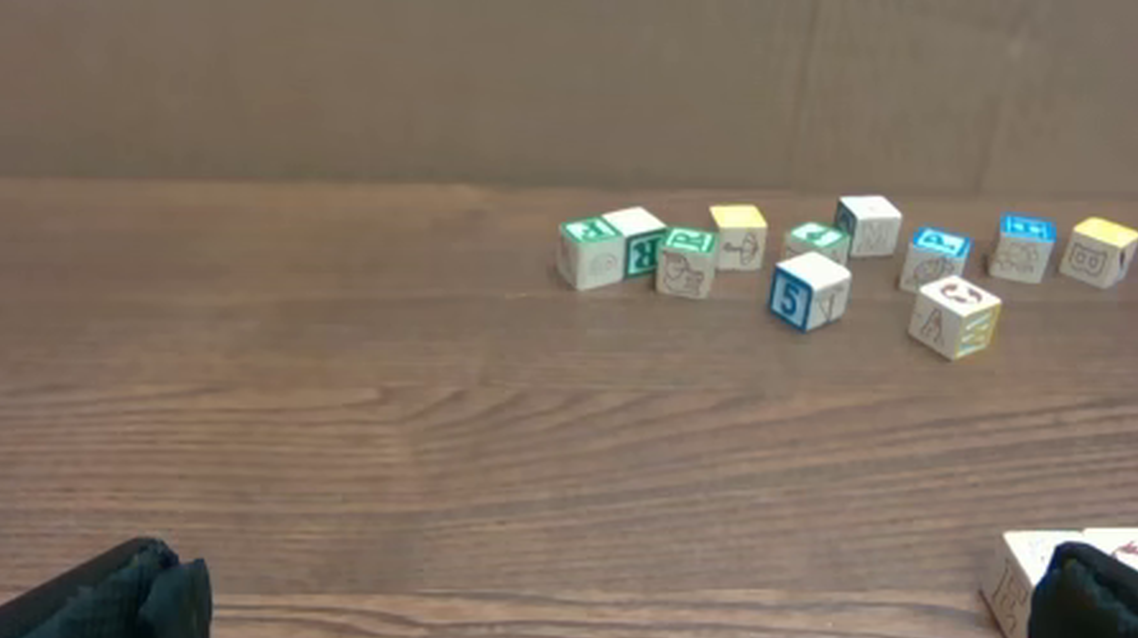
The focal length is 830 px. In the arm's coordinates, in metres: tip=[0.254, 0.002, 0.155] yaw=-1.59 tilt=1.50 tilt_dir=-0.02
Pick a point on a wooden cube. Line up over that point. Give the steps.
Wooden cube: pixel (958, 307)
Going straight down, the gripper lands: below the image
Gap right in the image ≈ 0.196 m
Gap up in the image ≈ 0.305 m
Image right, in the arm's axes = (cos(yaw), sin(yaw)) = (cos(-1.59), sin(-1.59)) = (-0.019, -1.000)
Image up, in the arm's axes = (-sin(yaw), cos(yaw)) = (1.000, -0.019)
Move = gap right × image right + gap up × image up = 0.196 × (-0.019, -1.000) + 0.305 × (1.000, -0.019) = (0.301, -0.202) m
New position = tip + move = (0.254, 0.002) + (0.301, -0.202) = (0.555, -0.200) m
Distance to move = √(0.301² + (-0.202)²) = 0.362 m
Lined up already (within 0.02 m)? 0.362 ≥ 0.02, so no
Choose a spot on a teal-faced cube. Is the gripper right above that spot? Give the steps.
Teal-faced cube: pixel (685, 271)
Going straight down, the gripper lands: below the image
Gap right in the image ≈ 0.060 m
Gap up in the image ≈ 0.358 m
Image right, in the arm's axes = (cos(yaw), sin(yaw)) = (cos(-1.59), sin(-1.59)) = (-0.019, -1.000)
Image up, in the arm's axes = (-sin(yaw), cos(yaw)) = (1.000, -0.019)
Move = gap right × image right + gap up × image up = 0.060 × (-0.019, -1.000) + 0.358 × (1.000, -0.019) = (0.357, -0.067) m
New position = tip + move = (0.254, 0.002) + (0.357, -0.067) = (0.611, -0.065) m
Distance to move = √(0.357² + (-0.067)²) = 0.363 m
Lined up (within 0.02 m)? 0.363 ≥ 0.02, so no
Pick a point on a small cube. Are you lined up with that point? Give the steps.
Small cube: pixel (810, 289)
Going straight down, the gripper lands: below the image
Gap right in the image ≈ 0.123 m
Gap up in the image ≈ 0.323 m
Image right, in the arm's axes = (cos(yaw), sin(yaw)) = (cos(-1.59), sin(-1.59)) = (-0.019, -1.000)
Image up, in the arm's axes = (-sin(yaw), cos(yaw)) = (1.000, -0.019)
Move = gap right × image right + gap up × image up = 0.123 × (-0.019, -1.000) + 0.323 × (1.000, -0.019) = (0.321, -0.129) m
New position = tip + move = (0.254, 0.002) + (0.321, -0.129) = (0.575, -0.127) m
Distance to move = √(0.321² + (-0.129)²) = 0.346 m
Lined up (within 0.02 m)? 0.346 ≥ 0.02, so no
